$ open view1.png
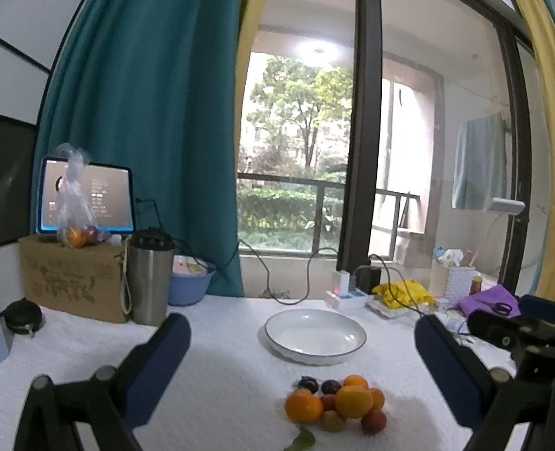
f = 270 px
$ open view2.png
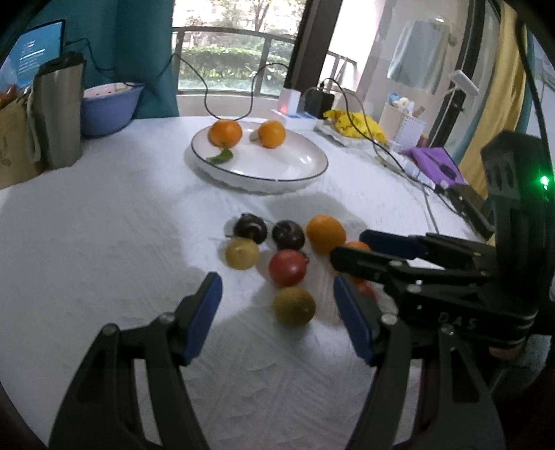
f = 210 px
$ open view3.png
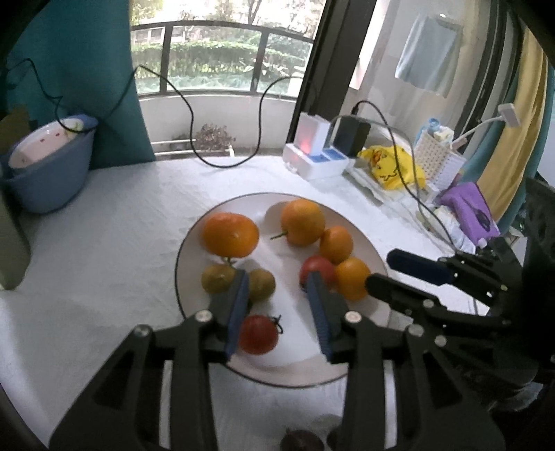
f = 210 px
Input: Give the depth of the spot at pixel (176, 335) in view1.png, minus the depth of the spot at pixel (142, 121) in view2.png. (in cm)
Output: -23.1 cm
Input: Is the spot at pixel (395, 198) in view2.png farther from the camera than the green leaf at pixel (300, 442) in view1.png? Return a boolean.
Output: true
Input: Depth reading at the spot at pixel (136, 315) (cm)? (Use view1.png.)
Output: 42.2 cm
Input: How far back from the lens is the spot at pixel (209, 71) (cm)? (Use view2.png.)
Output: 143.4 cm
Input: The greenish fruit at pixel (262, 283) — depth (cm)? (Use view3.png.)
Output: 14.8 cm
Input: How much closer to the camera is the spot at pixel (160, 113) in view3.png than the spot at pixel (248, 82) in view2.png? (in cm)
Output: 32.2 cm
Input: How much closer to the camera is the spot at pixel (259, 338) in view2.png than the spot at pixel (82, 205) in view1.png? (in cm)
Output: 30.1 cm
